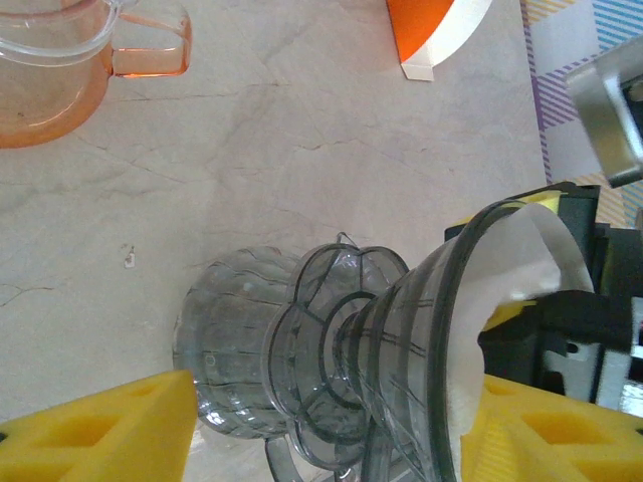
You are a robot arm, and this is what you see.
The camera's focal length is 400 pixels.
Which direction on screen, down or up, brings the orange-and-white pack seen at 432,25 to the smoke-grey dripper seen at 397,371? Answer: down
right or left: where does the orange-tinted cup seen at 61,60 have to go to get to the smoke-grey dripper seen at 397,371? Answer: right
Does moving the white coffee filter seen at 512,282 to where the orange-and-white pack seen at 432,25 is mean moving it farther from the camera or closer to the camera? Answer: farther
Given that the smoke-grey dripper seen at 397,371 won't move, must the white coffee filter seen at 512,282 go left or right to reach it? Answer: left
